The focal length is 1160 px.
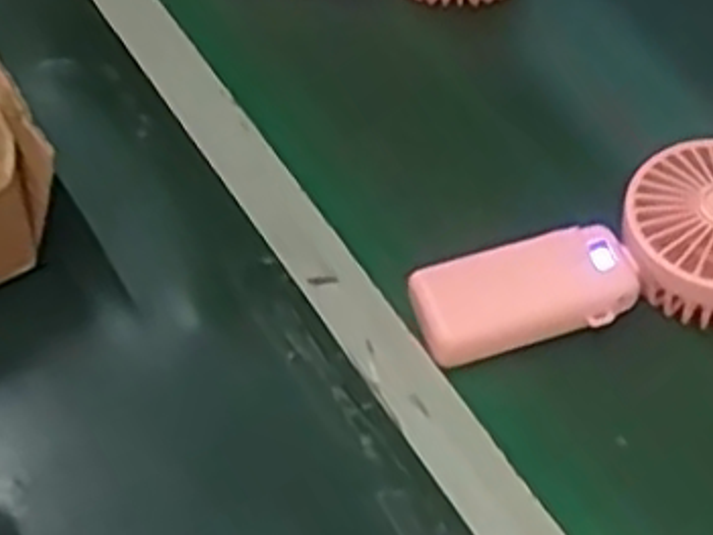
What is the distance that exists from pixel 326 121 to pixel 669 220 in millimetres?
388

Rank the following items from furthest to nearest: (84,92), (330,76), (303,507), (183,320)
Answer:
(330,76), (84,92), (183,320), (303,507)

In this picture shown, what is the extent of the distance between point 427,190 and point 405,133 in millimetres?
65

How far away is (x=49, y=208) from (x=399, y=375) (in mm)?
156

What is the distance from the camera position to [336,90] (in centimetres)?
81.1

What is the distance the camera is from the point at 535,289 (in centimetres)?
48.8

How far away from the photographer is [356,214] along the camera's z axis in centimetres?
92.7

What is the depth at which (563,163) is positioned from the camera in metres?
0.852

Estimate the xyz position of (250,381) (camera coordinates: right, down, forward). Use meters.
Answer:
(-0.041, 0.045, 0.476)

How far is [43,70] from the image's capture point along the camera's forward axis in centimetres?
55.3

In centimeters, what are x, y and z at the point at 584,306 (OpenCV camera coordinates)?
(9.6, 1.6, 48.5)

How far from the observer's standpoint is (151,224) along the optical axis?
1.631ft

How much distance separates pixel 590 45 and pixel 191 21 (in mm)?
261

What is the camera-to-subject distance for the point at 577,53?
2.584ft

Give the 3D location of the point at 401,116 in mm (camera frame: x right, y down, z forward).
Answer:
(33, -108, 839)

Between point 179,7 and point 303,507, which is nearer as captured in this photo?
point 303,507

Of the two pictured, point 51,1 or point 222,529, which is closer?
point 222,529

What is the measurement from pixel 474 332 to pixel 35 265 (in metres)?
0.183

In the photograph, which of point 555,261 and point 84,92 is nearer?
point 555,261

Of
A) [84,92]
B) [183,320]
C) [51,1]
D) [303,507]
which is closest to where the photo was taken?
[303,507]

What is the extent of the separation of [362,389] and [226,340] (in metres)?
0.061

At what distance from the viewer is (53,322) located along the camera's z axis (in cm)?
50.3

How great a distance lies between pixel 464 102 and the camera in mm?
823
